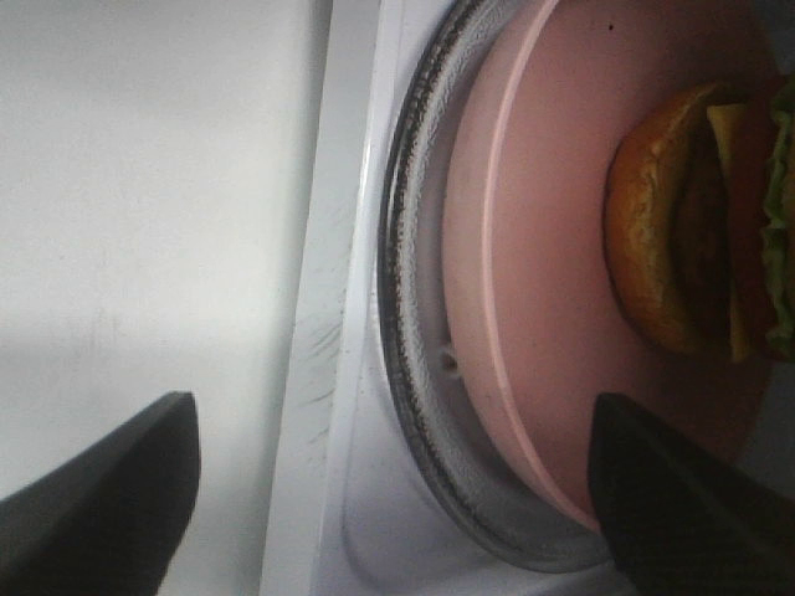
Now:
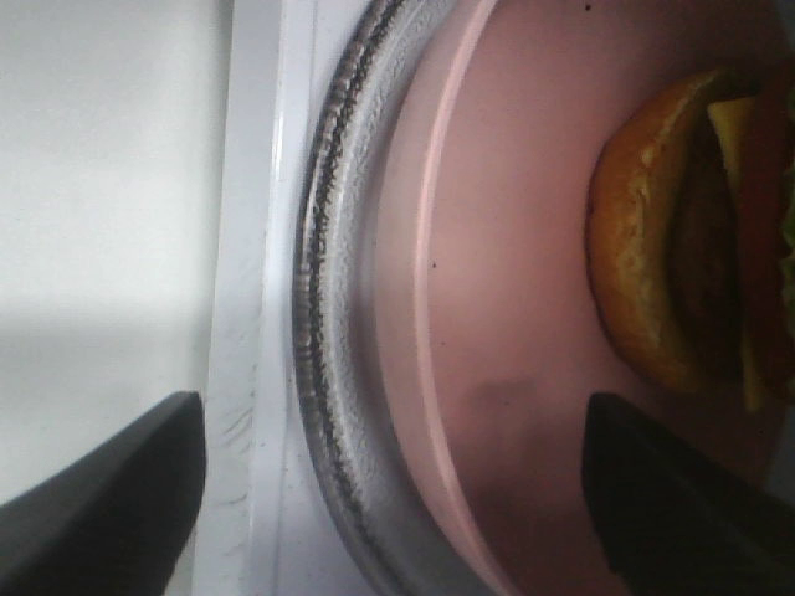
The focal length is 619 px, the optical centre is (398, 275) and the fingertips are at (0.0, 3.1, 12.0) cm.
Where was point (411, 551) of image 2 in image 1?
[454, 447]
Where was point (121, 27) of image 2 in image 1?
[239, 23]
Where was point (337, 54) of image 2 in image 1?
[418, 50]
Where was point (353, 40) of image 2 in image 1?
[432, 41]
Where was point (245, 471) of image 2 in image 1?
[332, 372]
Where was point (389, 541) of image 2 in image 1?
[438, 439]
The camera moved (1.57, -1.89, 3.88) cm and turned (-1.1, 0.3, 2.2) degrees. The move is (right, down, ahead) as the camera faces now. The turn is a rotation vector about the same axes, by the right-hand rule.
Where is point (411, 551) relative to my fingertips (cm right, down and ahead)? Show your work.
In image 1: (454, 447)
Lens distortion: small
Without the rotation = (454, 447) rotated by (1.1, -0.3, -2.2) degrees = (457, 432)
Disparity in y = 432 - 551 = -119 px
Pixels from centre = 432 - 275 = 157 px
Depth = (focal length * move down - pixels from centre * move ahead) / disparity = (619 * (-1.89) - 157 * 3.88) / (-119) = (-1169.91 - 609.16) / (-119) = -1779.07 / (-119) = 15.0 cm
Right of the camera = (x - centre x) * depth / focal length = (411 - 398) * 15.0 / 619 = 0.3 cm
Down from the camera = (y - centre y) * depth / focal length = (551 - 275) * 15.0 / 619 = 6.7 cm
Offset = (right, down, depth) - fingertips = (0.3, 6.7, 15.0) - (0.0, 3.1, 12.0) = (0.3, 3.6, 3.0) cm
Between the fingers? no
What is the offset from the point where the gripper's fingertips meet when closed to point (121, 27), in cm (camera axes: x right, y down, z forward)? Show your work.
In image 1: (239, 23)
Lens distortion: small
Without the rotation = (239, 23) rotated by (1.1, -0.3, -2.2) degrees = (224, 15)
Disparity in x = 224 - 121 = 103 px
Pixels from centre = 224 - 398 = -174 px
Depth = (focal length * move right - pixels from centre * move ahead) / disparity = (619 * 1.57 - (-174) * 3.88) / 103 = (971.83 - (-675.12)) / 103 = 1646.95 / 103 = 16.0 cm
Right of the camera = (x - centre x) * depth / focal length = (121 - 398) * 16.0 / 619 = -7.2 cm
Down from the camera = (y - centre y) * depth / focal length = (27 - 275) * 16.0 / 619 = -6.4 cm
Offset = (right, down, depth) - fingertips = (-7.2, -6.4, 16.0) - (0.0, 3.1, 12.0) = (-7.2, -9.5, 4.0) cm
Between the fingers? no
